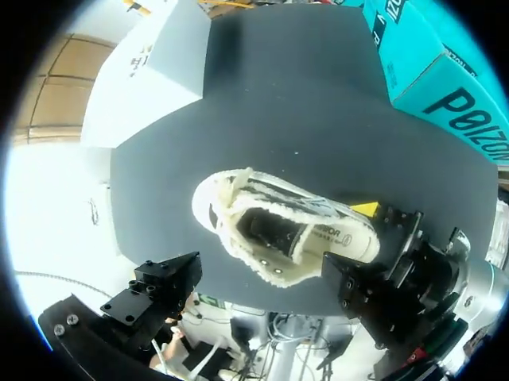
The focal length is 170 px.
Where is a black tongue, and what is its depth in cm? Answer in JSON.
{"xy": [253, 228], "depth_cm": 19.0}
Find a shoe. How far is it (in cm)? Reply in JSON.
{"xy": [297, 230], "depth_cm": 16.9}
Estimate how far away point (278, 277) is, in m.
0.153
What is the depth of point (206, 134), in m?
0.261
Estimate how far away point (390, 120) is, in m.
0.180
